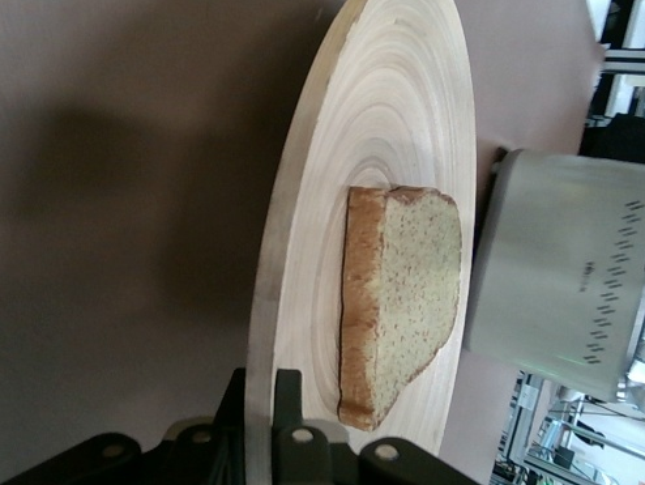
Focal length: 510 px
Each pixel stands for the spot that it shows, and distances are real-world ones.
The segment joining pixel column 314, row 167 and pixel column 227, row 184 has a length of 36 mm.
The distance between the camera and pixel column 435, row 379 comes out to 341 mm.
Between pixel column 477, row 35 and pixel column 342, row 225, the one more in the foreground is pixel column 342, row 225.
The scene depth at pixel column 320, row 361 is 240 mm.
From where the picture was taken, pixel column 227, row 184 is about 205 mm away.
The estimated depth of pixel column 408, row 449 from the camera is 114 mm.
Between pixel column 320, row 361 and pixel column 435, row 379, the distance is 131 mm.
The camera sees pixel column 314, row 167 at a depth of 202 mm.
